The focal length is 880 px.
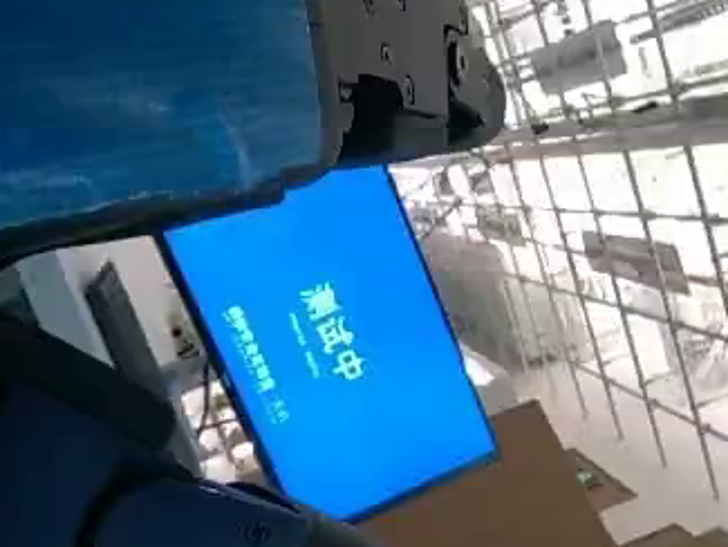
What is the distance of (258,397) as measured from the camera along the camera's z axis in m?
1.26

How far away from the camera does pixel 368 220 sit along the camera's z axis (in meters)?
1.29

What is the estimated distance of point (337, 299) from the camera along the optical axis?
50.33 inches

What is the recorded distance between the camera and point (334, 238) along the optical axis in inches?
50.23

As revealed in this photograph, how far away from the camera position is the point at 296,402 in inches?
49.93

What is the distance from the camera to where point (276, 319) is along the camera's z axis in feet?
4.13

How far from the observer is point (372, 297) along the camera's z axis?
1290 millimetres
